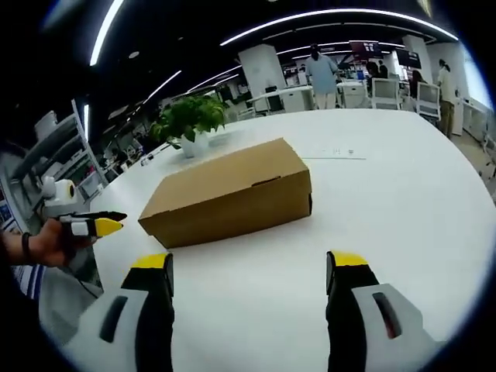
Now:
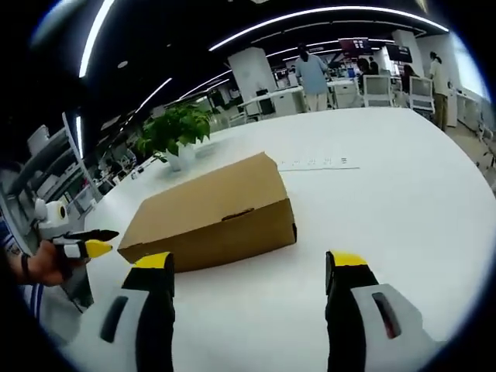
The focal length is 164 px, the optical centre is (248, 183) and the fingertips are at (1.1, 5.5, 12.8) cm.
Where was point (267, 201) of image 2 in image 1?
[289, 172]
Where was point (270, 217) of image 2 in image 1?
[290, 186]
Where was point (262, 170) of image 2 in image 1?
[280, 151]
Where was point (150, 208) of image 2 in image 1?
[173, 181]
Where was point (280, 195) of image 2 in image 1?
[300, 168]
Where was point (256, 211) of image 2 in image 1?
[281, 180]
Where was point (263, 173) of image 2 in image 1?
[282, 154]
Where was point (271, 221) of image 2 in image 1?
[292, 190]
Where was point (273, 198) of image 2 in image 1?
[296, 169]
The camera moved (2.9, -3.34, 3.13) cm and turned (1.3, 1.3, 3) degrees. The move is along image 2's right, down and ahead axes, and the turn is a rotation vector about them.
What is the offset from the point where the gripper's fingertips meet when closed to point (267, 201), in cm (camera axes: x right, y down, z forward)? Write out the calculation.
Match in image 1: (289, 172)
Lens distortion: small
Without the rotation = (289, 172) rotated by (-1.3, -1.3, -3) degrees = (284, 174)
Parallax in y = 174 − 201 = -27 px
Pixels from centre = 174 − 183 = -9 px
Depth = (focal length × move down − pixels from centre × move ahead) ÷ parallax = (164 × (-3.34) − (-9) × 3.13) ÷ (-27) = (-547.76 − (-28.17)) ÷ (-27) = -519.59 ÷ (-27) = 19.2 cm
Right of the camera = (x − centre x) × depth ÷ focal length = (267 − 248) × 19.2 ÷ 164 = 2.2 cm
Down from the camera = (y − centre y) × depth ÷ focal length = (201 − 183) × 19.2 ÷ 164 = 2.1 cm
Offset = (right, down, depth) − fingertips = (2.2, 2.1, 19.2) − (1.1, 5.5, 12.8) = (1.1, -3.4, 6.4) cm
Would closing now pinch that exact spot? no
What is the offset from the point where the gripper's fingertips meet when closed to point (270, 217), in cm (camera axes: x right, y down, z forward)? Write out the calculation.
Match in image 1: (290, 186)
Lens distortion: small
Without the rotation = (290, 186) rotated by (-1.3, -1.3, -3) degrees = (286, 188)
Parallax in y = 188 − 217 = -29 px
Pixels from centre = 188 − 183 = 5 px
Depth = (focal length × move down − pixels from centre × move ahead) ÷ parallax = (164 × (-3.34) − 5 × 3.13) ÷ (-29) = (-547.76 − 15.65) ÷ (-29) = -563.41 ÷ (-29) = 19.4 cm
Right of the camera = (x − centre x) × depth ÷ focal length = (270 − 248) × 19.4 ÷ 164 = 2.6 cm
Down from the camera = (y − centre y) × depth ÷ focal length = (217 − 183) × 19.4 ÷ 164 = 4.0 cm
Offset = (right, down, depth) − fingertips = (2.6, 4.0, 19.4) − (1.1, 5.5, 12.8) = (1.5, -1.5, 6.6) cm
Would closing now pinch that exact spot? no
